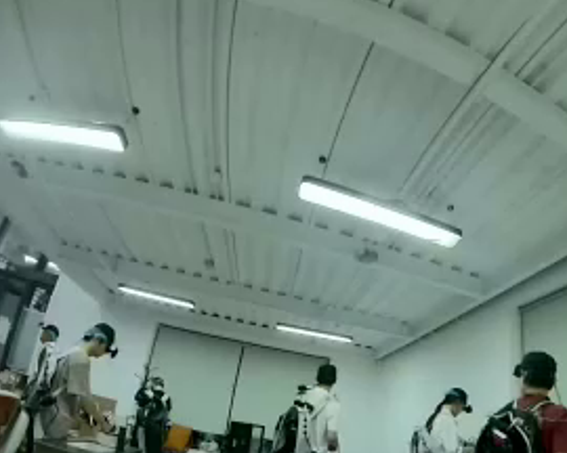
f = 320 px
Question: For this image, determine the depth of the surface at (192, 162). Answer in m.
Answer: 2.84 m from the camera.

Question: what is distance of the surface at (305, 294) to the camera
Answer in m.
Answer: About 4.51 m.

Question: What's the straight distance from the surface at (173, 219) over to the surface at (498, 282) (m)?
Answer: That's roughly 3.45 m.

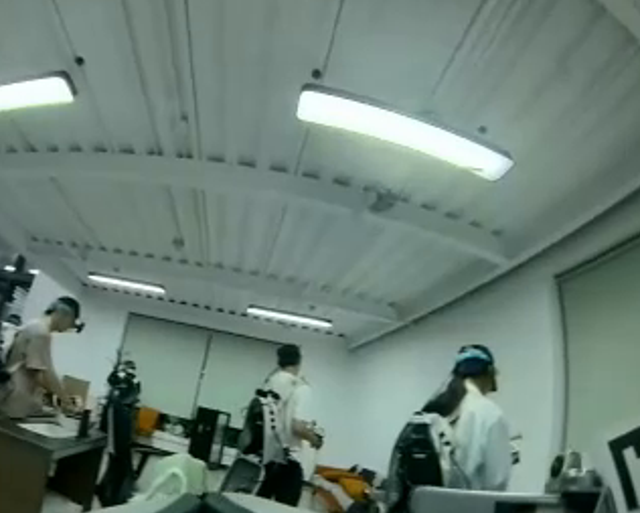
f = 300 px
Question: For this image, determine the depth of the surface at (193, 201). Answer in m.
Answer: 2.77 m from the camera.

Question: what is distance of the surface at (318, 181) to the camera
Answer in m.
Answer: About 2.47 m.

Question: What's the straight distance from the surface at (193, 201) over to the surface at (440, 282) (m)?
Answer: That's roughly 2.80 m.

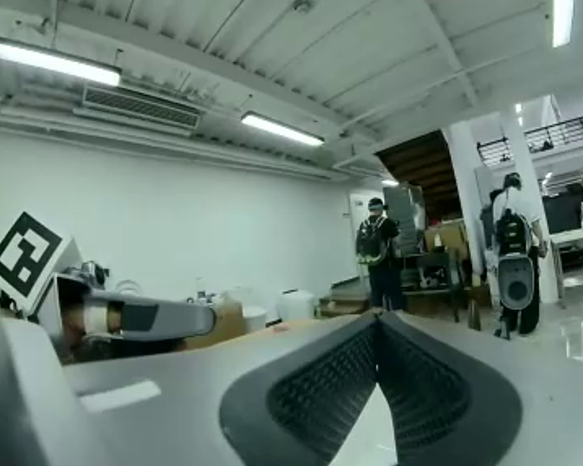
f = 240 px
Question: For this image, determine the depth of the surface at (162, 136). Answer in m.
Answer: 2.91 m from the camera.

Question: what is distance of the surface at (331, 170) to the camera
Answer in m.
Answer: About 4.87 m.

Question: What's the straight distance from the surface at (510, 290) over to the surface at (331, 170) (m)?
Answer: That's roughly 3.93 m.

